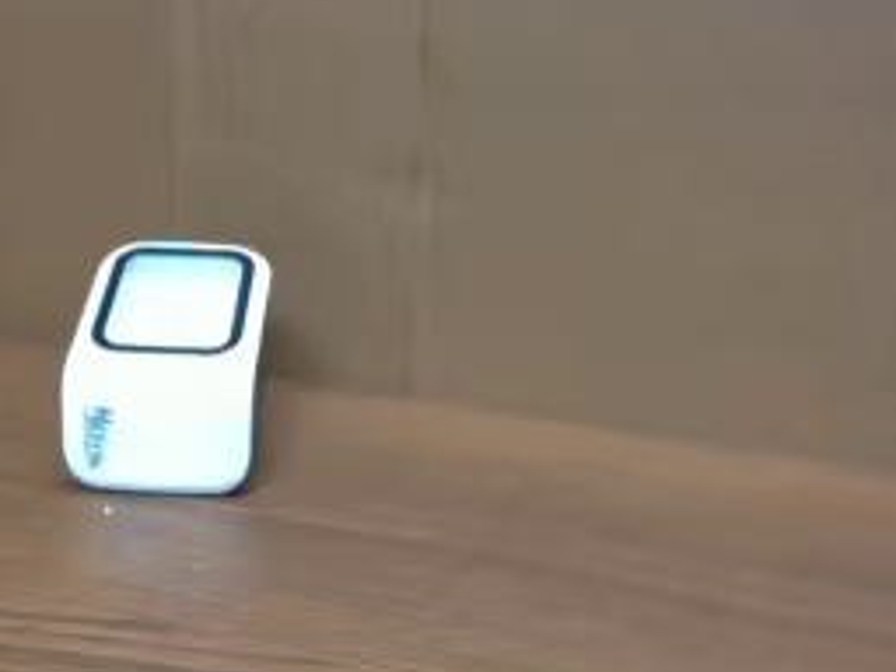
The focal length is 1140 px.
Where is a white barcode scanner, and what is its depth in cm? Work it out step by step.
Pixel: (162, 362)
Edge pixels: (69, 356), (257, 376)
Apparent span = sqrt((257 - 69)**2 + (376 - 356)**2) = 189 px
Physical span ~ 9.0 cm
Depth = focal length * physical span / apparent span = 1140 * 9.0 / 189 = 54.3 cm
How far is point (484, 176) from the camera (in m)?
0.598
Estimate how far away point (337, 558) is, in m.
0.496
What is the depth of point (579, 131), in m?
0.574
